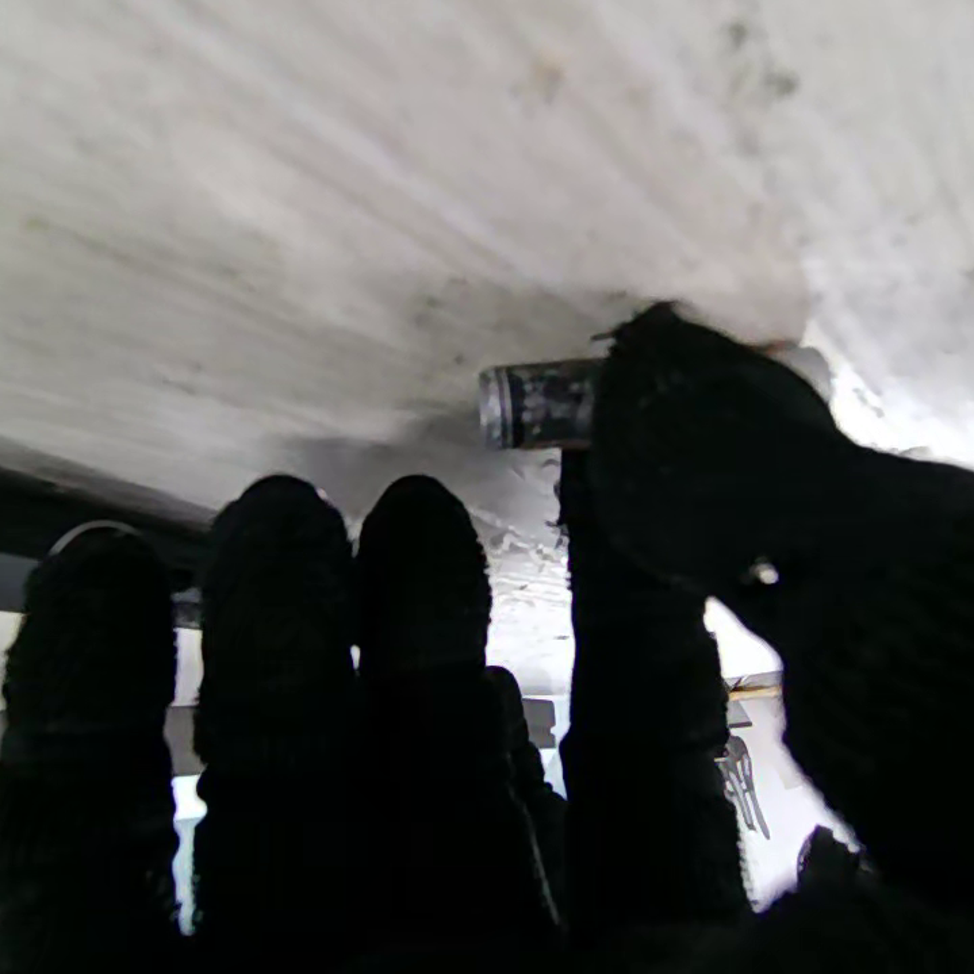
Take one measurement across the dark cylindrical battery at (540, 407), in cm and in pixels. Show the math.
Real size ≈ 1.0 cm
Edges: (539, 363), (542, 449)
Size in the image = sqrt((542 - 539)^2 + (449 - 363)^2) = 86 px
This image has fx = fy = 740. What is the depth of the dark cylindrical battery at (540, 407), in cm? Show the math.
Depth = focal length * real size / size in the image = 740 * 1.0 / 86 = 8.6 cm
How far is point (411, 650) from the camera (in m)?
0.095
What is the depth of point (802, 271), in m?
0.078
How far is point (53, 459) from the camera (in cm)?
10.4
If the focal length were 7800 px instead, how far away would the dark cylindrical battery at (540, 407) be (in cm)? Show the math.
Depth = focal length * real size / size in the image = 7800 * 1.0 / 86 = 90.7 cm
